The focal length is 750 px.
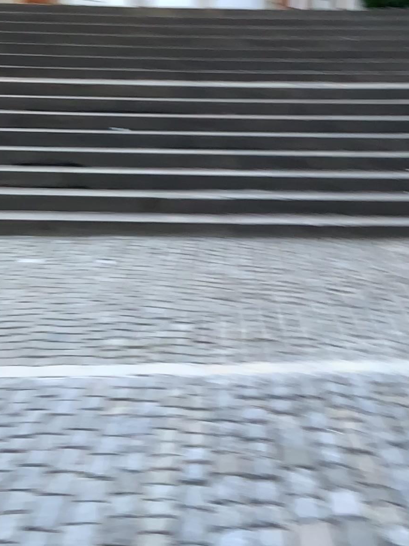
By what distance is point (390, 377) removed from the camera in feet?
11.2

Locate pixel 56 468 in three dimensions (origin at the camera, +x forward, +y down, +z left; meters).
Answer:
(2.64, 0.67, 0.50)

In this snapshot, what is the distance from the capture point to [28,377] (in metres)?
3.48

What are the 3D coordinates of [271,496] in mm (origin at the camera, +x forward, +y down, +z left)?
(2429, 712, -214)

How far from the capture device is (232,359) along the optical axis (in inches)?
145

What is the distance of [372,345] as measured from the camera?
12.6ft

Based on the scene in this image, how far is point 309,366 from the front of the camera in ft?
11.7

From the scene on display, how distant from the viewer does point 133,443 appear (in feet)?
9.27

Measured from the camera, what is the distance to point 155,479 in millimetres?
2561

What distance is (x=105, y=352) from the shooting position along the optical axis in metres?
3.79

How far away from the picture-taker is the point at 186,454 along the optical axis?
2.73 metres
